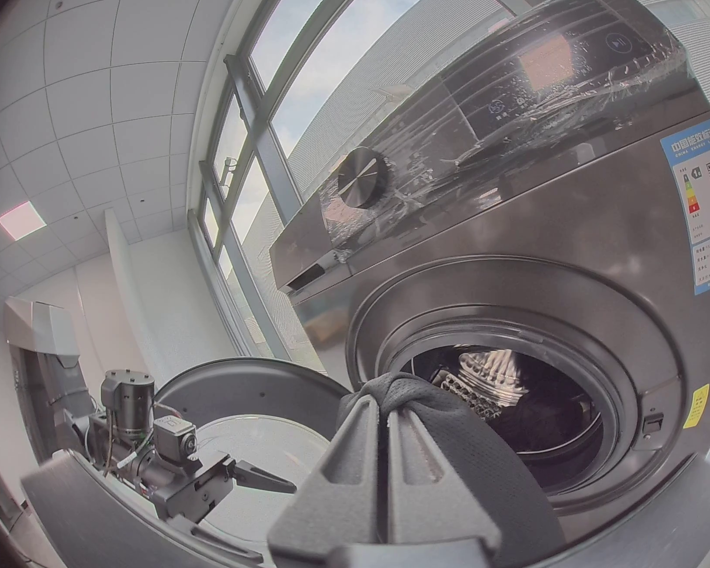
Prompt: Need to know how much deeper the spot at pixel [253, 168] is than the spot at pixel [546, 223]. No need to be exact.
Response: 64 in

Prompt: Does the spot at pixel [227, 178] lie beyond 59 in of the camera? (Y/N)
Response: Y

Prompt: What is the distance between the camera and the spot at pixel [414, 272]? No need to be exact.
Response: 9 in

